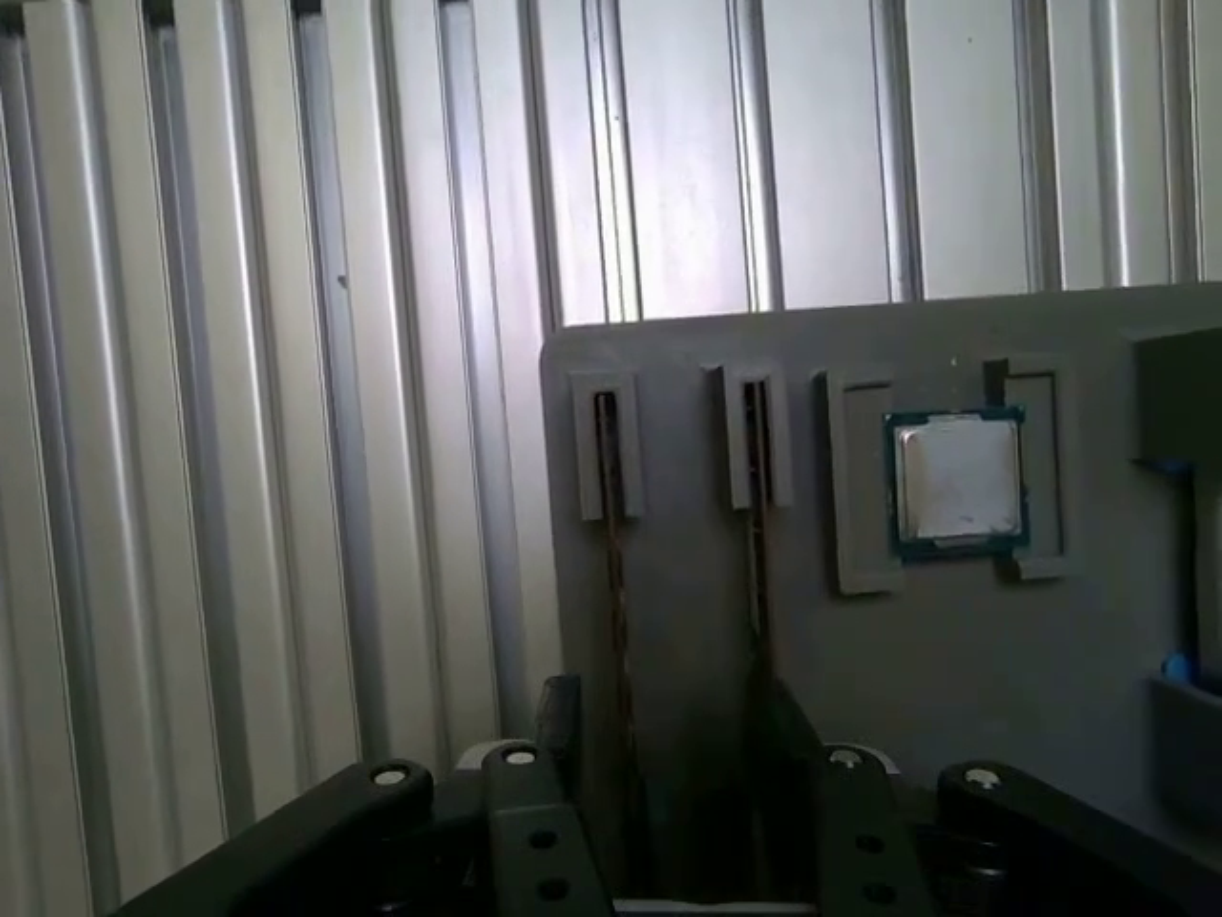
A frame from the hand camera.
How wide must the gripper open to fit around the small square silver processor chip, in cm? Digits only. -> 3.3
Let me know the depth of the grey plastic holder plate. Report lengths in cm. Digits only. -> 20.6
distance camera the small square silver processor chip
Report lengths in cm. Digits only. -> 19.2
